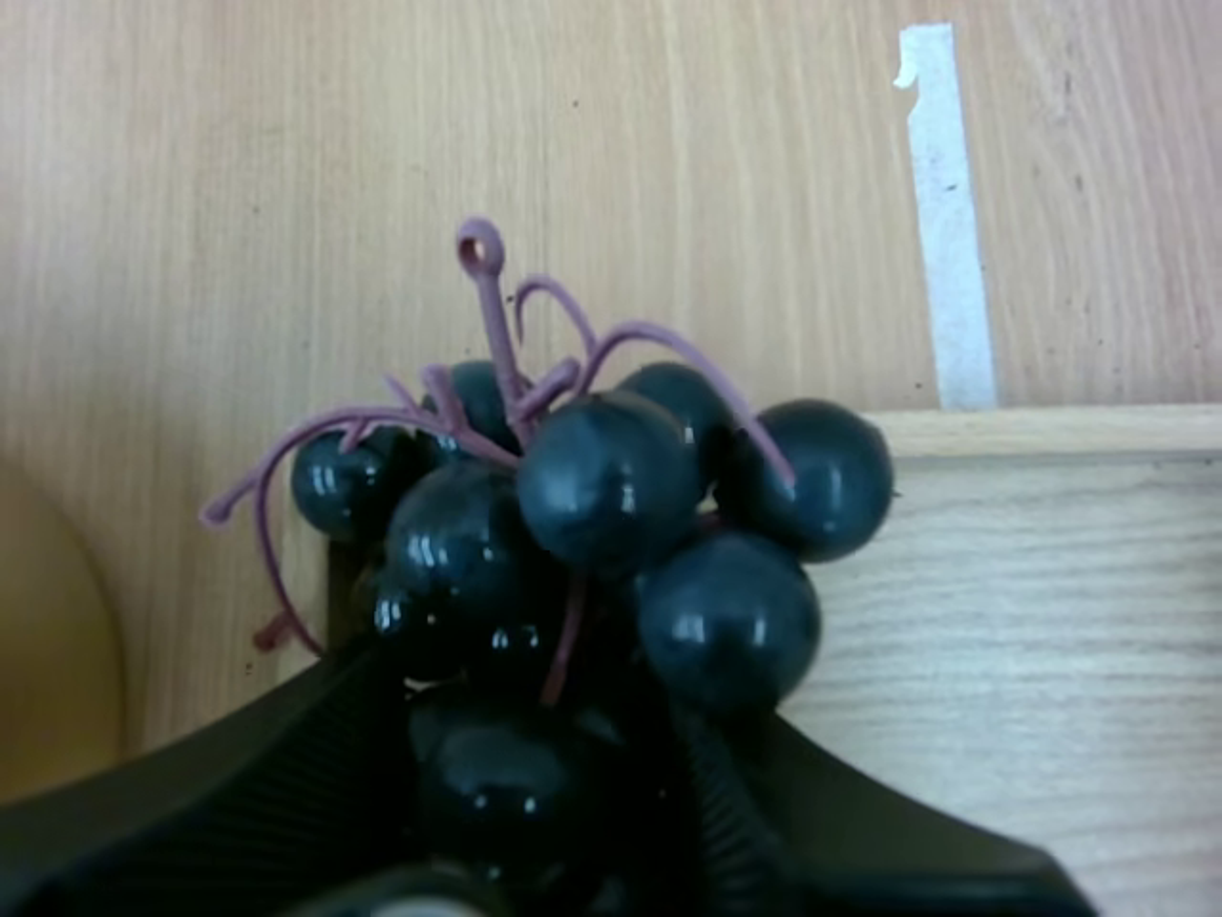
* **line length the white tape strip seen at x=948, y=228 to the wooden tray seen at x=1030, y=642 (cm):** 8.6
